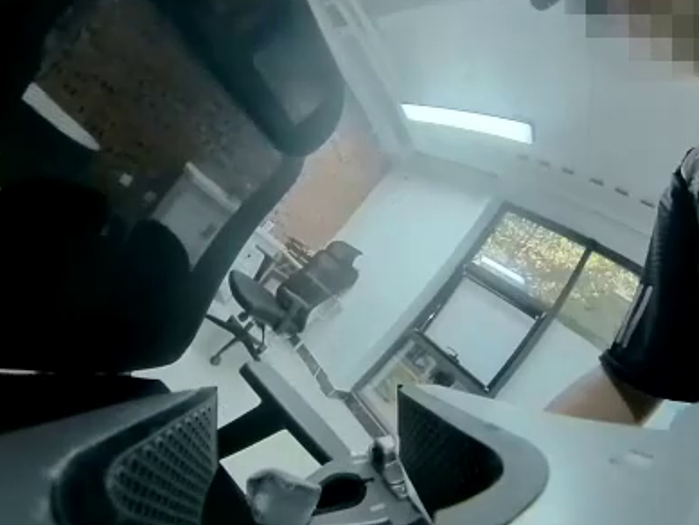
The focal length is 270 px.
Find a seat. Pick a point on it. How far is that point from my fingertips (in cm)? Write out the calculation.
Where the fingertips would meet: at (332, 386), depth ≈ 11.0 cm
Seat: at (284, 310), depth ≈ 181.3 cm
Forward = object depth - fingertip depth = 181.3 - 11.0 = 170.3 cm
Right of the fingertips ≈ -20.2 cm
Down from the fingertips ≈ 27.7 cm
Total distance = √(forward² + right² + down²) = √(170.3² + (-20.2)² + 27.7²) = 173.7 cm
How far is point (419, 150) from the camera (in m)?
3.187
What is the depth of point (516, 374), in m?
1.882
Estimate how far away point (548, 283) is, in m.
2.012
